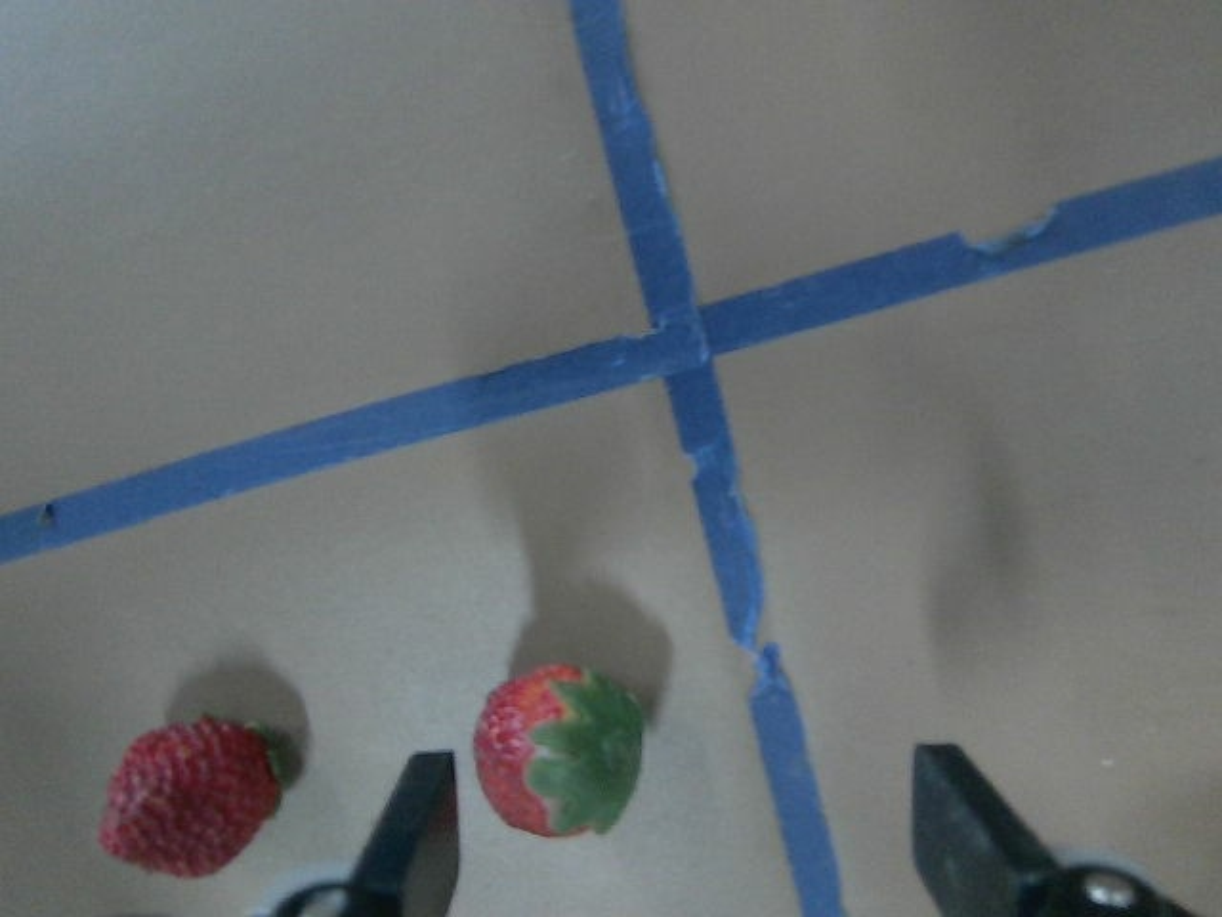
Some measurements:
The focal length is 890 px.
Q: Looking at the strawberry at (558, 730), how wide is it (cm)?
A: Somewhere near 3.1 centimetres.
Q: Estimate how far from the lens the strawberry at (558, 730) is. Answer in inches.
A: 6.3 inches or so.
